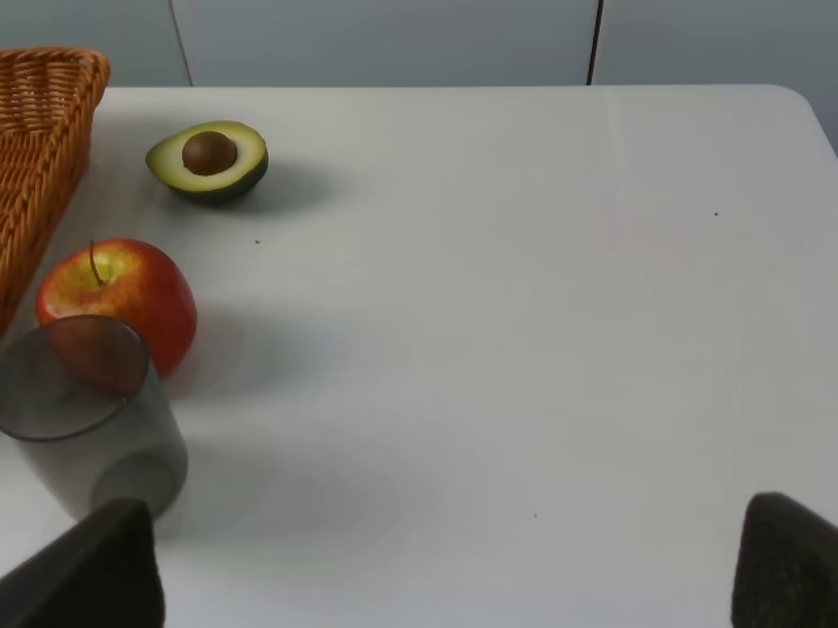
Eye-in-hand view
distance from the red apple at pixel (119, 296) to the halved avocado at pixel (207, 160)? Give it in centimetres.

16.0 centimetres

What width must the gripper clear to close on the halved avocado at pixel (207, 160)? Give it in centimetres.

7.3 centimetres

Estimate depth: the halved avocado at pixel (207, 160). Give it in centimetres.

54.1 centimetres

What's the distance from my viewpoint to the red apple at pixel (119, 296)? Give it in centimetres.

41.4 centimetres

